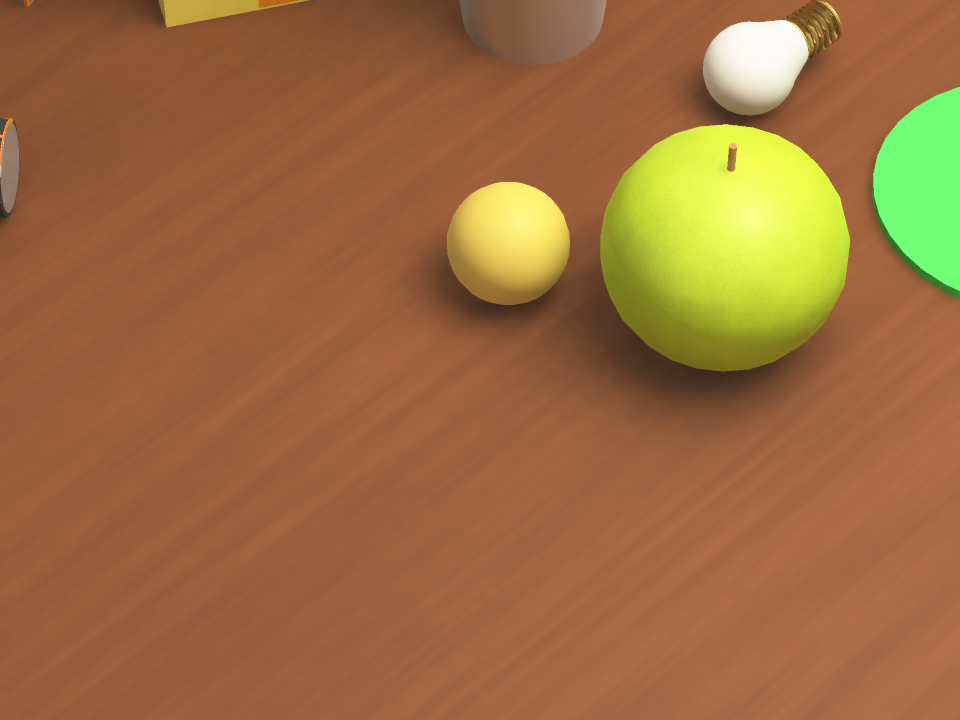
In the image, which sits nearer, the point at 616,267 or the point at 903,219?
the point at 616,267

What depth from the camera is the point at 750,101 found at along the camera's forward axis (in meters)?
1.073

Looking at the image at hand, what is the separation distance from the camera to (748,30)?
107.2 cm

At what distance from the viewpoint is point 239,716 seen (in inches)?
36.75

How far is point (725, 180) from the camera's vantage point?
97.2 centimetres

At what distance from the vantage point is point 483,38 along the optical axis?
3.626 ft

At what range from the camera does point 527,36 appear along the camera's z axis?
109.4 centimetres

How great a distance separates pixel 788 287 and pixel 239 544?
7.30 inches

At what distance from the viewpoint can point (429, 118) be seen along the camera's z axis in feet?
3.577

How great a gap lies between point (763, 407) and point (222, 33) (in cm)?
24.7

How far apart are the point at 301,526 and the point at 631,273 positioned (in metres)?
0.128

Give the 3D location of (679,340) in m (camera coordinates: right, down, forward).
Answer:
(0.062, -0.006, 0.983)

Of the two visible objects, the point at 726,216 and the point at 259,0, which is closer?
the point at 726,216

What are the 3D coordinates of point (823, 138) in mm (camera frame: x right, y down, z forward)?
(117, -75, 1084)

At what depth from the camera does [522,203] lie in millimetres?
1011

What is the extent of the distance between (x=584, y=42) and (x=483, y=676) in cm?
26.5

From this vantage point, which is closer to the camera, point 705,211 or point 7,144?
point 705,211
